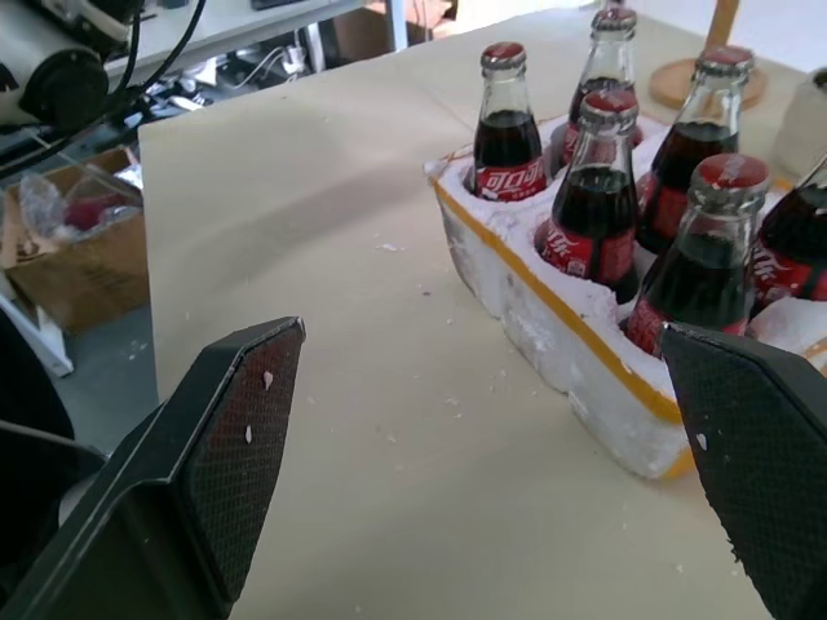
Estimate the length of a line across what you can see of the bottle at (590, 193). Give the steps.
Physical size ~ 10.2 cm
Endpoints: (590, 93), (590, 278)
Size in pixels = 278 - 93 = 185 px
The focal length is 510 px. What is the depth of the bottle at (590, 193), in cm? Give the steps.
Depth = focal length * physical size / size in pixels = 510 * 10.2 / 185 = 28.1 cm
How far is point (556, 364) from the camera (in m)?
0.32
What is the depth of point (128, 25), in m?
0.35
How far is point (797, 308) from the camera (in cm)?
26.1
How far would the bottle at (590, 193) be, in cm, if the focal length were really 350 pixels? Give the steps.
Depth = focal length * physical size / size in pixels = 350 * 10.2 / 185 = 19.3 cm
